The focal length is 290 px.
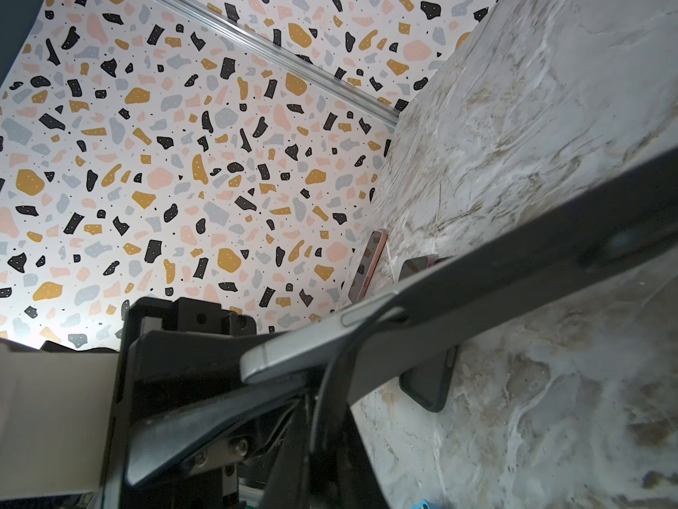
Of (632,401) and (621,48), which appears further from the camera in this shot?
(621,48)

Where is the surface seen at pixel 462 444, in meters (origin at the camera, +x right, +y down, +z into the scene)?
(0.099, 0.144, 0.241)

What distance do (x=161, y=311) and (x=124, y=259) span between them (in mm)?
696

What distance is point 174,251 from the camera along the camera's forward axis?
0.714m

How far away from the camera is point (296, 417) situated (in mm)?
82

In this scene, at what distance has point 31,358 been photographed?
3.90 inches

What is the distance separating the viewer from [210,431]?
9.8 cm

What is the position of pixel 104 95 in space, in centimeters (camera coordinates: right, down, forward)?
(-61.1, -38.8, 70.2)

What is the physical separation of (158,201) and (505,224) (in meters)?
0.769

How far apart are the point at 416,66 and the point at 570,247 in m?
0.768

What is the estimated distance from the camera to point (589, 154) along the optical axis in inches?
9.09

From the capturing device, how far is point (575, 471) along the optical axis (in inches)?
6.63

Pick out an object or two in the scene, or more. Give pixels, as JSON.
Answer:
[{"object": "phone", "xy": [309, 350]}]

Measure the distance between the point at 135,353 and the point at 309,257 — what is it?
2.205 feet

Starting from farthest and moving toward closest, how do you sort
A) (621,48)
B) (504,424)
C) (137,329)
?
1. (621,48)
2. (504,424)
3. (137,329)

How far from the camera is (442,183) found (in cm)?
43.4

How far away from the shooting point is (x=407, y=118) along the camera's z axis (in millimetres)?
717

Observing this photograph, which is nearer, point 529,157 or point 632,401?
point 632,401
